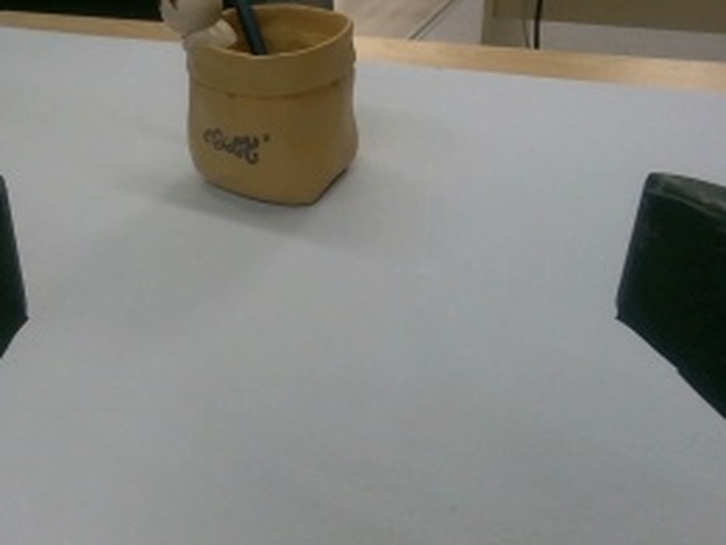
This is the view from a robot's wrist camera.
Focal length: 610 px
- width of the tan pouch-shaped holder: 76 millimeters
